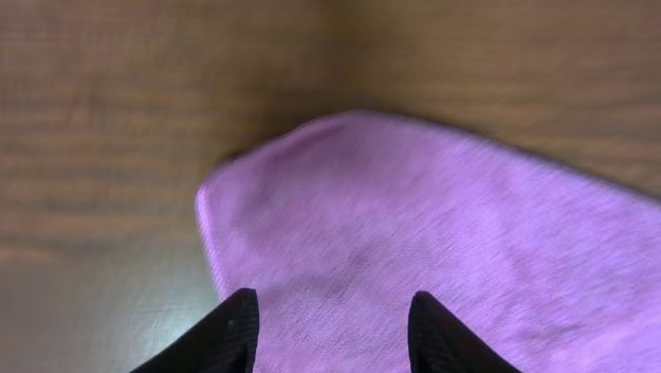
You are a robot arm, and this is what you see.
In this image, the depth of the point at (19, 170) is roughly 157 mm.
The point at (298, 197) is at a depth of 175 mm.
The depth of the point at (397, 27) is 186 mm.
The distance from the camera to the point at (513, 171) comes out to 191 mm.
The estimated depth of the point at (21, 263) from the camera is 157 mm.
